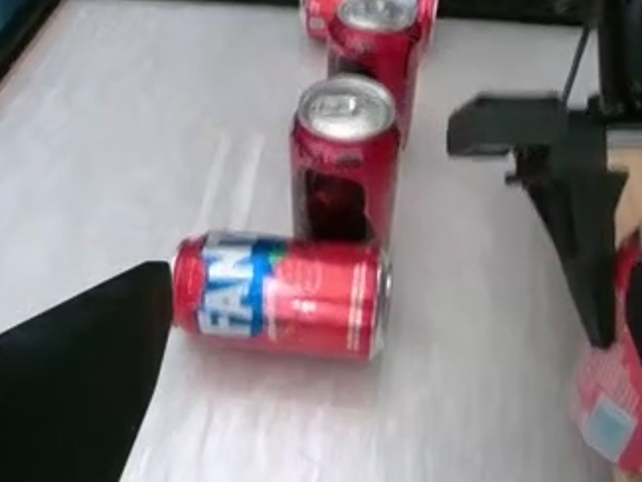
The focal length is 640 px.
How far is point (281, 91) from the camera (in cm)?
56.0
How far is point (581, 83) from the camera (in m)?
0.578
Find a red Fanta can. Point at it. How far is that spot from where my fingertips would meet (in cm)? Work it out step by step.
Where the fingertips would meet: pixel (394, 287), depth ≈ 11.0 cm
Red Fanta can: pixel (281, 295), depth ≈ 34.4 cm
Forward = object depth − fingertip depth = 34.4 − 11.0 = 23.4 cm
Right of the fingertips ≈ -3.9 cm
Down from the fingertips ≈ 4.5 cm
Distance = √(forward² + right² + down²) = √(23.4² + (-3.9)² + 4.5²) = 24.1 cm
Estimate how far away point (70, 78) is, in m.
0.566
